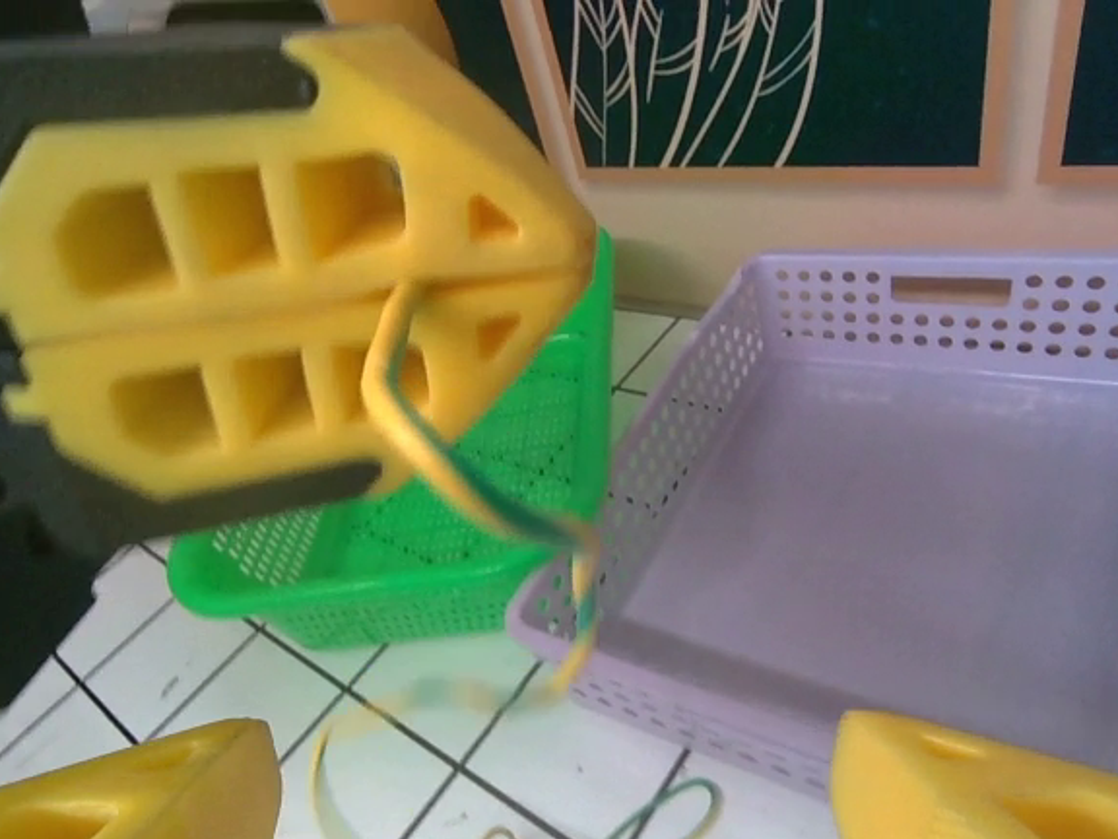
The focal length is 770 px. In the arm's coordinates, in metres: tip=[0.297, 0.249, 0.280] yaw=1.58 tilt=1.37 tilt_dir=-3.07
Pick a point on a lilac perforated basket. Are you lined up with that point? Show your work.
Lilac perforated basket: at (884, 480)
Going straight down, the gripper lands: below the image
Error right in the image ≈ 0.135 m
Error up in the image ≈ 0.301 m
Image right, in the arm's axes = (cos(yaw), sin(yaw)) = (cos(1.58), sin(1.58)) = (-0.009, 1.000)
Image up, in the arm's axes = (-sin(yaw), cos(yaw)) = (-1.000, -0.009)
Move = error right × image right + error up × image up = 0.135 × (-0.009, 1.000) + 0.301 × (-1.000, -0.009) = (-0.302, 0.132) m
Goal = tip + move = (0.297, 0.249) + (-0.302, 0.132) = (-0.005, 0.381) m
Length of the move = √((-0.302)² + 0.132²) = 0.330 m
Lined up (within 0.02 m)? 0.330 ≥ 0.02, so no
